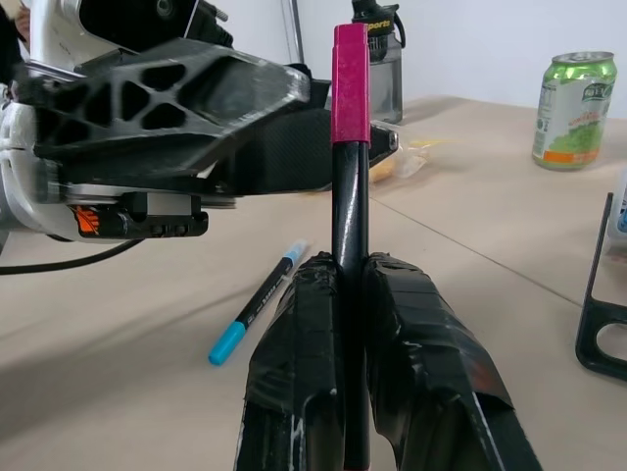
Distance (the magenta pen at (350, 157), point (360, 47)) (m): 0.034
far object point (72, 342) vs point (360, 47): point (72, 342)
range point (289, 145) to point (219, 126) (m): 0.064
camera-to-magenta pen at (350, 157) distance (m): 0.101
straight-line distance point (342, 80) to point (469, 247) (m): 0.241
